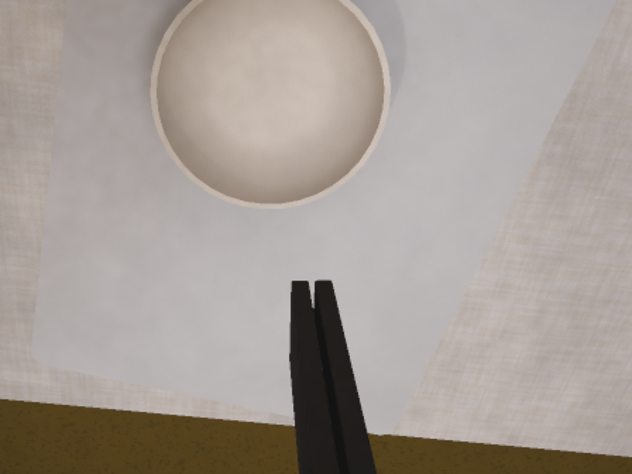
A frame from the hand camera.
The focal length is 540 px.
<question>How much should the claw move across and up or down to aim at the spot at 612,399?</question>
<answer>Right: 9.4 in; down: 8.6 in</answer>
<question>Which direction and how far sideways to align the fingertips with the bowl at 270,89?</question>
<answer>Left: 0.1 in</answer>
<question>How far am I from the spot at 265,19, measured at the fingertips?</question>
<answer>Approximately 7.9 in</answer>
